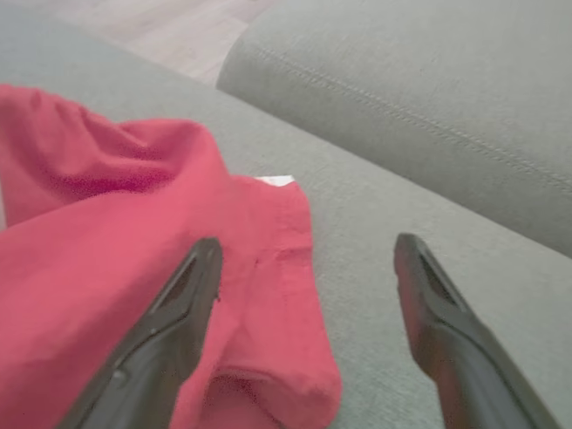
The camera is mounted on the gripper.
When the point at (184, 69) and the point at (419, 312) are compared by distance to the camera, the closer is the point at (419, 312).
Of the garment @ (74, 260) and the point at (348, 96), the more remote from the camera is the point at (348, 96).
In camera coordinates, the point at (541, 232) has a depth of 39.2 centimetres.
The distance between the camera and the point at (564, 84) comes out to 43.3 centimetres.
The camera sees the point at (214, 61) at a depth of 105.2 centimetres.
